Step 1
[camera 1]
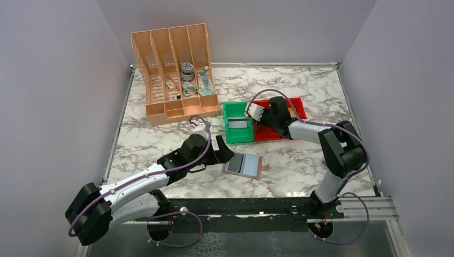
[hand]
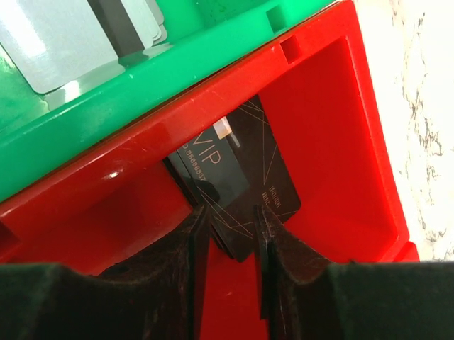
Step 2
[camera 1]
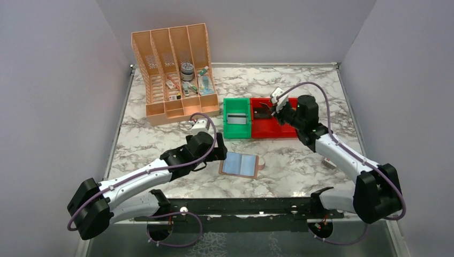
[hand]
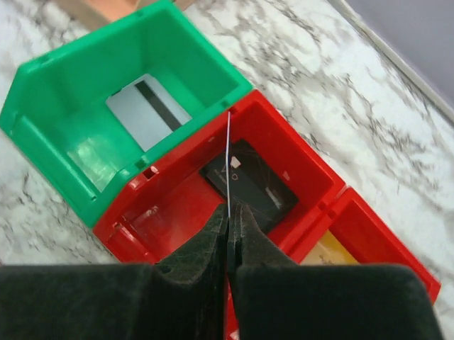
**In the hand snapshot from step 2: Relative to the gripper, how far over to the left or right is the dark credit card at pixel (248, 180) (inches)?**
0.4 inches right

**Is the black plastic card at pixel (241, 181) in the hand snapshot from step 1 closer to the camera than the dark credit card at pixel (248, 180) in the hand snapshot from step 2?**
yep

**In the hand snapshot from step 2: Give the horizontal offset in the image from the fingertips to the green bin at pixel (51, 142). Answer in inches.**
5.9 inches left

